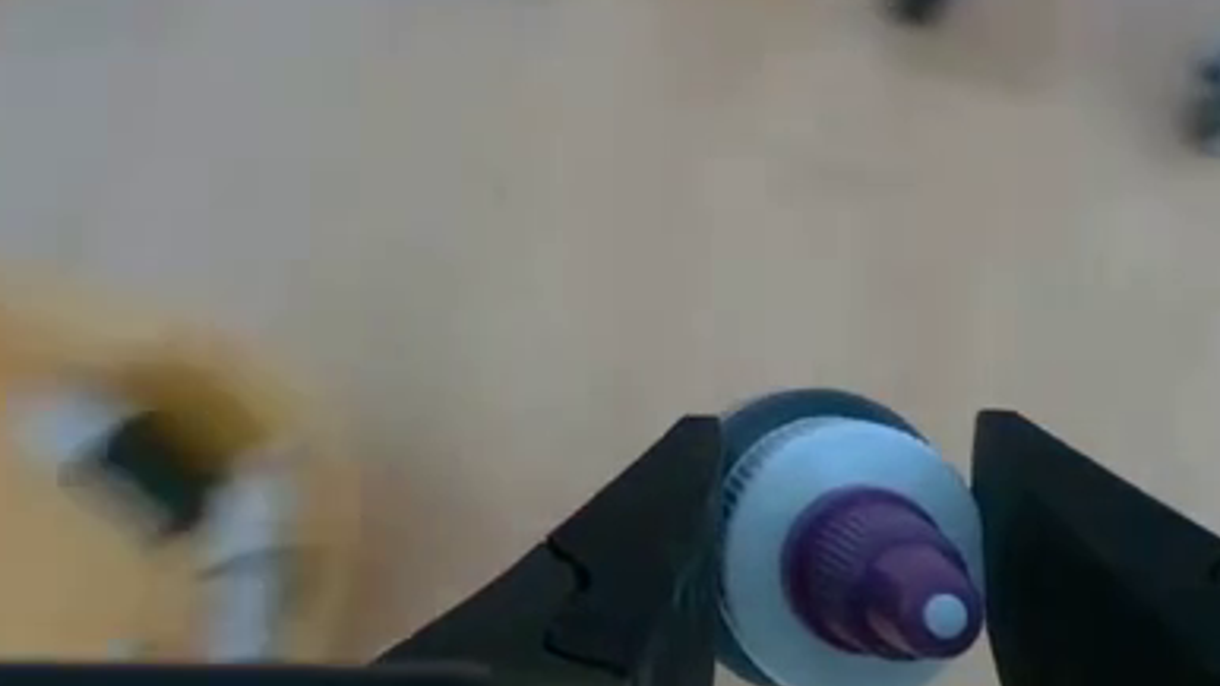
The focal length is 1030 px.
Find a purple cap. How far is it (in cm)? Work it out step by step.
Position in the image: (880, 586)
Edge pixels: (883, 491), (883, 655)
Apparent size = 655 - 491 = 164 px
Real size ≈ 1.4 cm
Distance from the camera = focal length · real size / apparent size = 1030 · 1.4 / 164 = 8.8 cm
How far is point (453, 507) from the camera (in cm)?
24.4
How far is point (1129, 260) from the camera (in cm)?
29.7
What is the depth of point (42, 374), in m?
0.228
